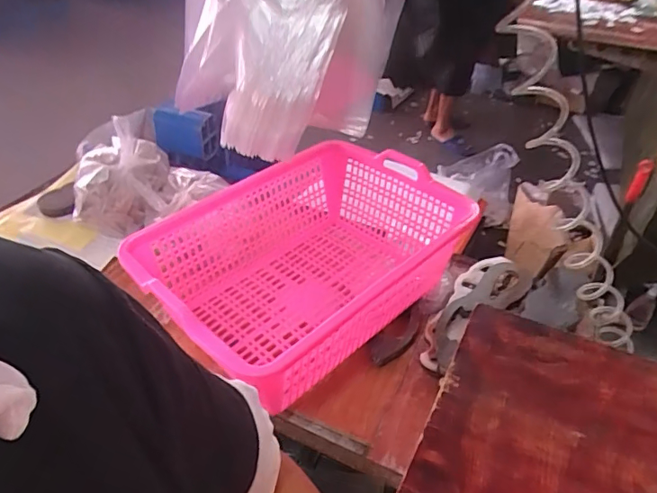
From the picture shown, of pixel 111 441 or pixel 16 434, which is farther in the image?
pixel 111 441

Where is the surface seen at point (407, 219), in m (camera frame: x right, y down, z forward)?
(0.152, -0.051, 0.989)

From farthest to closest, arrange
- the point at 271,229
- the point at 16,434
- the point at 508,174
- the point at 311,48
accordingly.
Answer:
the point at 508,174 > the point at 271,229 > the point at 311,48 > the point at 16,434

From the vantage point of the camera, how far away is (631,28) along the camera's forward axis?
156.0cm

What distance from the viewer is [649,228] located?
1.574 meters

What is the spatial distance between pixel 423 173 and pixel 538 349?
418 millimetres

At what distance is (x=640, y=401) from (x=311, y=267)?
1.956 ft

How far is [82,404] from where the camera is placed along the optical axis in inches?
7.36

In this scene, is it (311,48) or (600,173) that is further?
(600,173)

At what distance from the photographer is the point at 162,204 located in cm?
100.1

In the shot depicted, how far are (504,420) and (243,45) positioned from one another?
56.7 cm

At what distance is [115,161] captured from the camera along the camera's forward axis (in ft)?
3.346

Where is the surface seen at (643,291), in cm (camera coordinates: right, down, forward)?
(109.7, 15.5, 178.3)

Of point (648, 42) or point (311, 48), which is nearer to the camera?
point (311, 48)

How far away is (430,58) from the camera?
0.742 meters

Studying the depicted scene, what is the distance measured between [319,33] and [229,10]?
0.123 metres

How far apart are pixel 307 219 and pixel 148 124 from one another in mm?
802

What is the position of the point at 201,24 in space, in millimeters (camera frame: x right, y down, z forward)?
(-175, -305, 703)

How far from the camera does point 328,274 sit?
98.3 centimetres

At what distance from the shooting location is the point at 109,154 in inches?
41.27

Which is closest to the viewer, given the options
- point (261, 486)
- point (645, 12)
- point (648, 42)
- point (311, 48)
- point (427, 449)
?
point (261, 486)

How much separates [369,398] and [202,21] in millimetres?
611

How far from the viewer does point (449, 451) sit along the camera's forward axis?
52.5 centimetres
